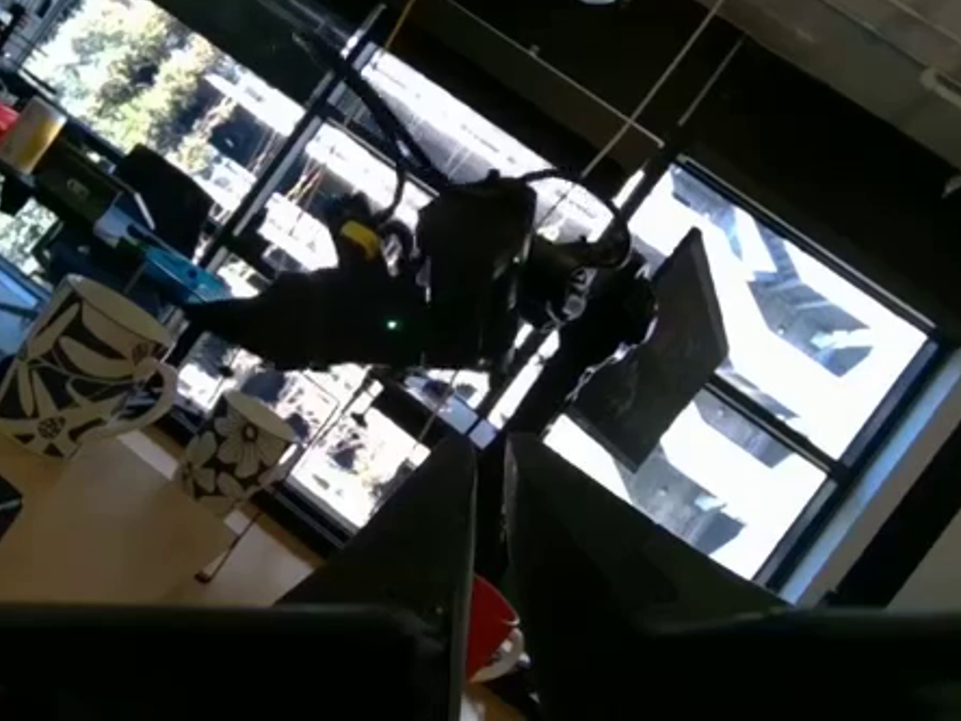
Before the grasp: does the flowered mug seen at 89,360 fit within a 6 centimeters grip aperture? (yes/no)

No

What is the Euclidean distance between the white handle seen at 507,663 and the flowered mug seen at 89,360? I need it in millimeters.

533 millimeters

